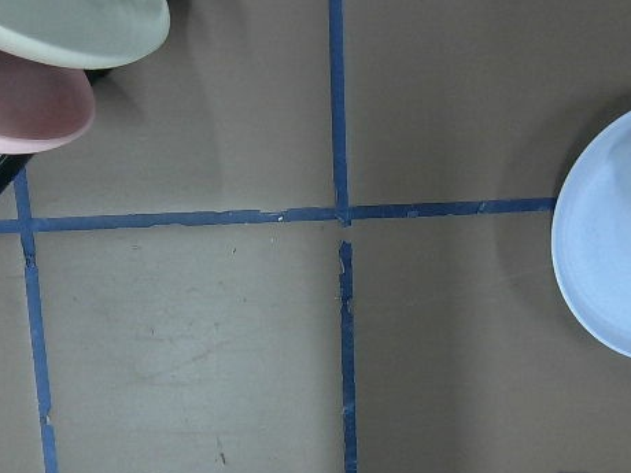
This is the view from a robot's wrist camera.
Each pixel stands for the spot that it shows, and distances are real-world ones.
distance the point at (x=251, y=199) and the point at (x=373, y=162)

9.6 cm

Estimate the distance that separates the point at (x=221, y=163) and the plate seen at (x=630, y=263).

32.2 cm

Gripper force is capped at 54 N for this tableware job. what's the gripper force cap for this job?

54 N

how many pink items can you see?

Just one

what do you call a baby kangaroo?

A joey

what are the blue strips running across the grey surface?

They look like strips of blue tape.

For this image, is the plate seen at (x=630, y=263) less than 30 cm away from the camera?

no

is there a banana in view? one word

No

